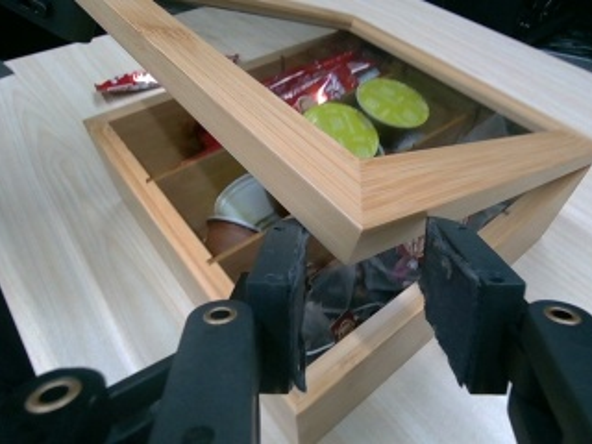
Looking at this photo, what's the depth of the surface at column 184, row 226? (in centimetres) Return JSON.
Answer: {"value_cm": 20.7}
is the surface at column 378, row 34 further away than 50 cm from cam
Return JSON.
Answer: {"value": false}
Need to know the nearer one: the surface at column 298, row 184 or the surface at column 124, row 121. Return JSON.
Answer: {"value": "surface at column 298, row 184"}
what is distance of the surface at column 450, row 108 to the camera
(in centimetres) Return JSON.
Answer: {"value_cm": 27.8}
At what distance from the camera does the surface at column 369, row 378 appear? (in centimetres) Return JSON.
Answer: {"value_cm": 19.0}
Please report the distance between the lens and the surface at column 511, row 234. (in centimetres) Return JSON.
Answer: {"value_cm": 20.0}
distance from the surface at column 184, row 226 to the surface at column 124, row 121? (in centimetres) Return JSON.
Answer: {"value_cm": 11.0}
what is distance between the surface at column 298, row 184 and the surface at column 369, row 378
(in centimetres) Return JSON.
Answer: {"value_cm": 13.0}
